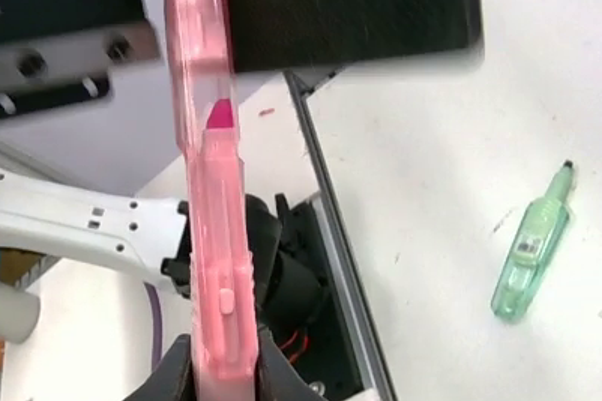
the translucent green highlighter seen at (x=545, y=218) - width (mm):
25
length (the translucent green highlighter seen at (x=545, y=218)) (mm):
118
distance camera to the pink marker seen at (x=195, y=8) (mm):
113
